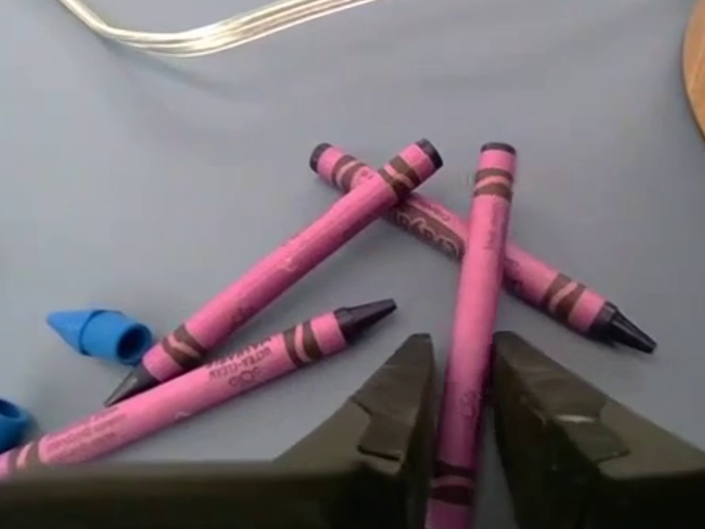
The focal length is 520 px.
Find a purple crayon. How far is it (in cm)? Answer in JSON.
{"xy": [181, 350], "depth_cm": 11.1}
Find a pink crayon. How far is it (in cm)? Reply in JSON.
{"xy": [317, 338], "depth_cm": 10.8}
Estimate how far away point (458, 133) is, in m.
0.136
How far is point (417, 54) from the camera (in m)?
0.151
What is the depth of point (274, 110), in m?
0.149
